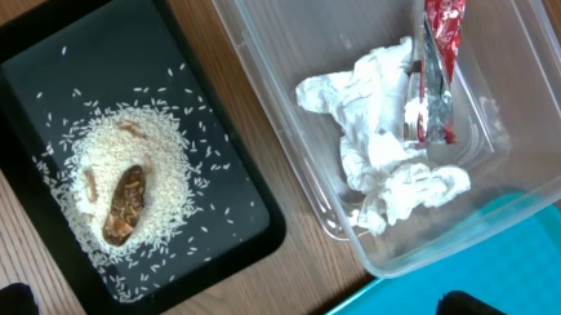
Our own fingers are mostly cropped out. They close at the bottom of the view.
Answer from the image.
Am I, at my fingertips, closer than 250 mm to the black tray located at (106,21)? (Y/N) N
